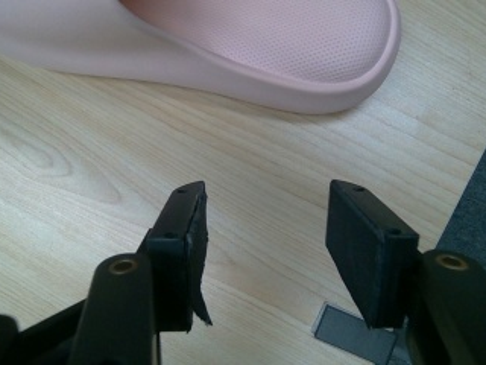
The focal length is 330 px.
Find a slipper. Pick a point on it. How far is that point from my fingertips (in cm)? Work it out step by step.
Where the fingertips would meet: pixel (267, 201), depth ≈ 11.2 cm
Slipper: pixel (287, 55), depth ≈ 17.6 cm
Forward = object depth − fingertip depth = 17.6 − 11.2 = 6.4 cm
Right of the fingertips ≈ 1.6 cm
Down from the fingertips ≈ -7.4 cm
Distance = √(forward² + right² + down²) = √(6.4² + 1.6² + (-7.4)²) = 9.9 cm
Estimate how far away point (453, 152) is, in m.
0.199
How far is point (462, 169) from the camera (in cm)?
19.9
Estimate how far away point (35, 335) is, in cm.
6.2
